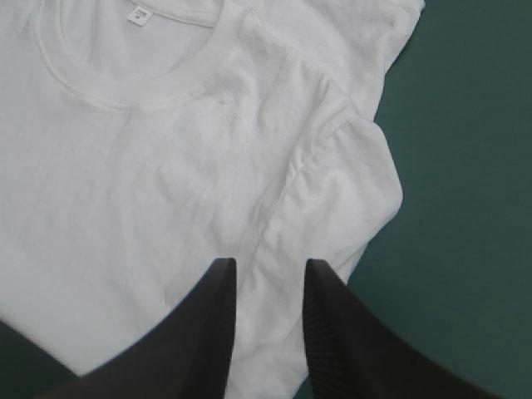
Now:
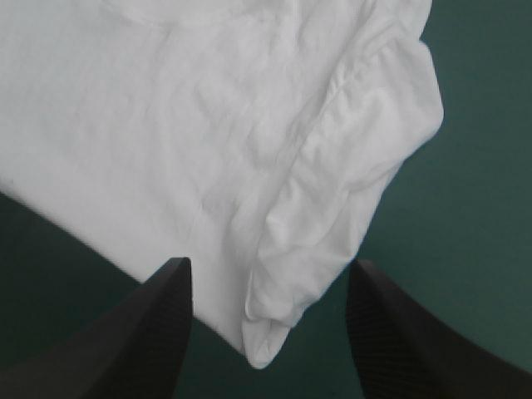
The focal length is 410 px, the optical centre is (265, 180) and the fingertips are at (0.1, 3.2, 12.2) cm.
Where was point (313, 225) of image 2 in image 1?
[279, 320]
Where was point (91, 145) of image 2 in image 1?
[50, 237]
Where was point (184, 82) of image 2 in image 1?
[146, 166]
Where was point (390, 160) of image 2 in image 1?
[353, 244]
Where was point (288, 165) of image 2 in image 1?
[252, 252]
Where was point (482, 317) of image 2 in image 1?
out of view
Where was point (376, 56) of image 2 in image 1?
[331, 139]
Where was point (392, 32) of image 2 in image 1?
[346, 114]
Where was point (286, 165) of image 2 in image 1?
[250, 252]
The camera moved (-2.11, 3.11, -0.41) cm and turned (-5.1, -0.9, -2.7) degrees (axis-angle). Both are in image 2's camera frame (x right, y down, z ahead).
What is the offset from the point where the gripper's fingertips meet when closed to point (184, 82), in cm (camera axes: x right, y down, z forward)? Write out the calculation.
Same point in image 1: (146, 166)
Lens distortion: small
Corrected for the turn = (146, 166) rotated by (5.1, 0.9, 2.7) degrees = (154, 124)
Disparity in y = 124 − 82 = 42 px
Pixels from centre = 124 − 180 = -56 px
Depth = (focal length × move down − pixels from centre × move ahead) / disparity = (410 × 3.11 − (-56) × (-0.41)) / 42 = (1275.1 − 22.96) / 42 = 1252.14 / 42 = 29.8 cm
Right of the camera = (x − centre x) × depth / focal length = (184 − 265) × 29.8 / 410 = -5.9 cm
Down from the camera = (y − centre y) × depth / focal length = (82 − 180) × 29.8 / 410 = -7.1 cm
From the fingertips = (right, down, depth) − fingertips = (-5.9, -7.1, 29.8) − (0.1, 3.2, 12.2) = (-6.0, -10.3, 17.6) cm
Would closing now pinch that exact spot? no
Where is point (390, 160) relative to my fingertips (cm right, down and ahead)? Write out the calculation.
Same point in image 1: (353, 244)
Lens distortion: small
Corrected for the turn = (353, 244) rotated by (5.1, 0.9, 2.7) degrees = (357, 211)
Disparity in y = 211 − 160 = 51 px
Pixels from centre = 211 − 180 = 31 px
Depth = (focal length × move down − pixels from centre × move ahead) / disparity = (410 × 3.11 − 31 × (-0.41)) / 51 = (1275.1 − (-12.71)) / 51 = 1287.81 / 51 = 25.3 cm
Right of the camera = (x − centre x) × depth / focal length = (390 − 265) × 25.3 / 410 = 7.7 cm
Down from the camera = (y − centre y) × depth / focal length = (160 − 180) × 25.3 / 410 = -1.2 cm
From the fingertips = (right, down, depth) − fingertips = (7.7, -1.2, 25.3) − (0.1, 3.2, 12.2) = (7.6, -4.4, 13.1) cm
Would closing now pinch that exact spot? no
